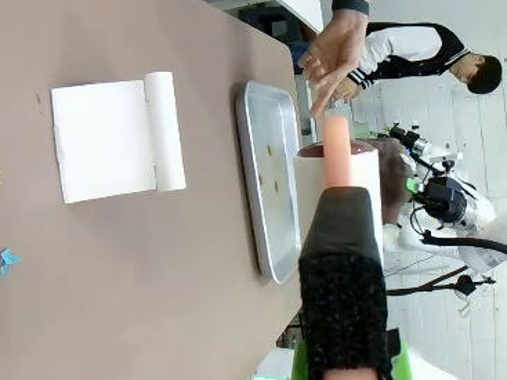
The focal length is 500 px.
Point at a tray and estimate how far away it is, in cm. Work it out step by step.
Pixel: (265, 109)
Endpoints: (263, 85), (284, 280)
Apparent span = √((284 − 263)² + (280 − 85)²) = 196 px
Real span ≈ 36.3 cm
Depth = focal length × real span ÷ apparent span = 500 × 36.3 ÷ 196 = 92.6 cm
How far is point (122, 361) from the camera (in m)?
0.461
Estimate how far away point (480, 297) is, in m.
3.571
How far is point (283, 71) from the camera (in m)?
1.116
